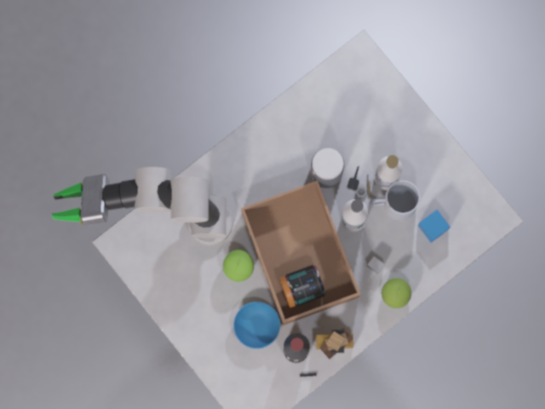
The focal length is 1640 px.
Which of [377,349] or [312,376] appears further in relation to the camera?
[377,349]

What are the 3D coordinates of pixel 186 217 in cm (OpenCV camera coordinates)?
(-19.5, 3.0, 370.2)

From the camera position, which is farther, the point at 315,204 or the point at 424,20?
the point at 424,20

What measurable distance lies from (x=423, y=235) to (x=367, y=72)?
44.0cm

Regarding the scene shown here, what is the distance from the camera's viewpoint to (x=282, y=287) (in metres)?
4.042

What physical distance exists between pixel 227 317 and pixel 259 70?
1.214 meters

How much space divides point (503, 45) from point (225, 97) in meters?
0.874

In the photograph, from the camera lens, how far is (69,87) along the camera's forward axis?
16.580 ft

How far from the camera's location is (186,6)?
5.093 metres

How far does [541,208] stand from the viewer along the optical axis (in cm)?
498.8

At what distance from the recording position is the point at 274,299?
13.171 feet

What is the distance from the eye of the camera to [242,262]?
4.016m

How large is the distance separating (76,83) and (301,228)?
4.098 ft

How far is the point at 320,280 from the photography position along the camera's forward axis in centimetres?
399.6

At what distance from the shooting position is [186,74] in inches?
199.15

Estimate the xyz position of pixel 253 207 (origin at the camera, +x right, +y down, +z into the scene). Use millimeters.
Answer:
(-47, 7, 4050)

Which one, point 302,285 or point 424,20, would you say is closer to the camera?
point 302,285
